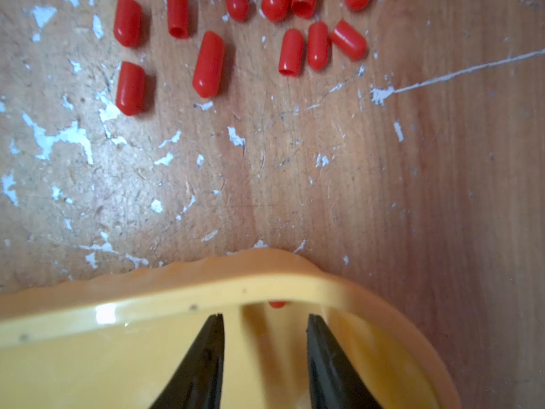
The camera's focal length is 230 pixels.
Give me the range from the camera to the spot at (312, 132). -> 4.6 inches
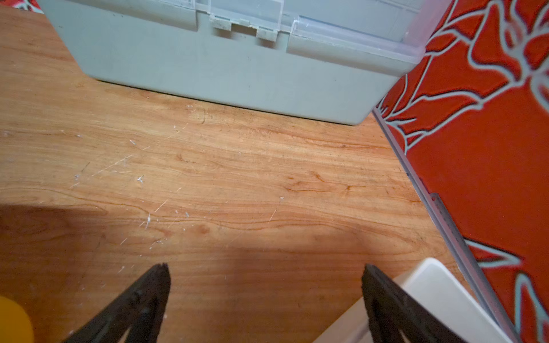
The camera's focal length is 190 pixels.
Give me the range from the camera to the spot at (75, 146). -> 7.4 inches
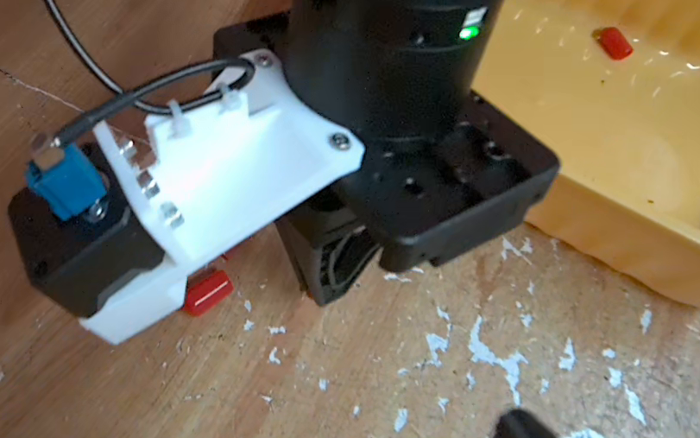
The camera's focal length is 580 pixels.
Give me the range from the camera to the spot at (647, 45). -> 15.1 inches
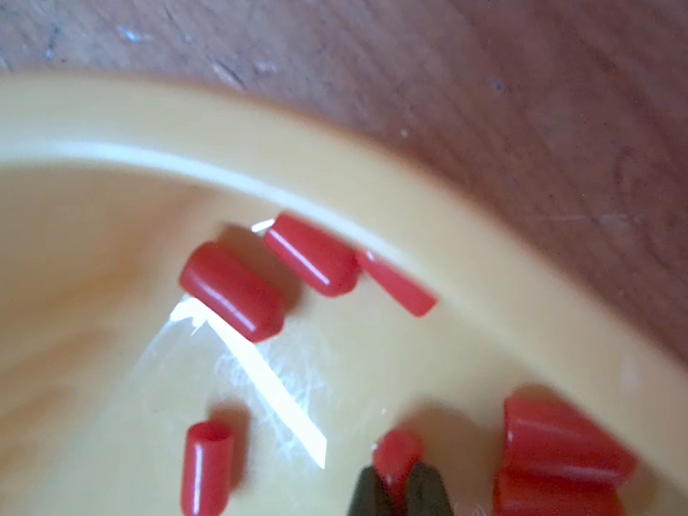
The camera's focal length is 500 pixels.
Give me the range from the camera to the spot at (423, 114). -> 3.7 inches
